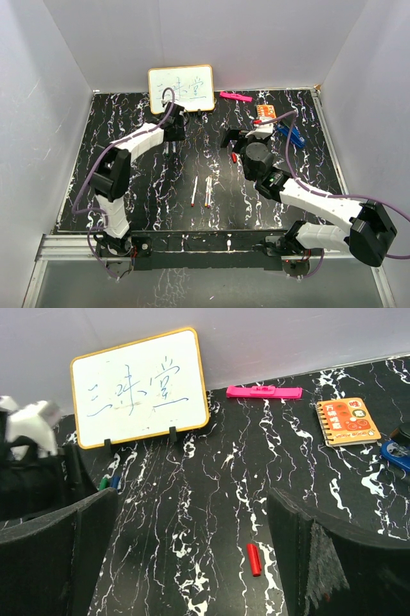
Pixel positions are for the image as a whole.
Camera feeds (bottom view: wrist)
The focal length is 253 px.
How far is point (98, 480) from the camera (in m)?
0.521
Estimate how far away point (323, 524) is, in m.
0.087
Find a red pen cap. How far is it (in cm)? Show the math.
Location: (254, 558)
Edge pixels: (251, 543), (257, 576)
Span in the image = sqrt((257 - 251)^2 + (576 - 543)^2) = 34 px
Real span: about 4.3 cm
Distance = focal length * real span / span in the image = 253 * 4.3 / 34 = 32.0 cm
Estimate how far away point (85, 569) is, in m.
0.105
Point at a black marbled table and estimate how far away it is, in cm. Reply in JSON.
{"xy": [211, 500], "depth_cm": 42.5}
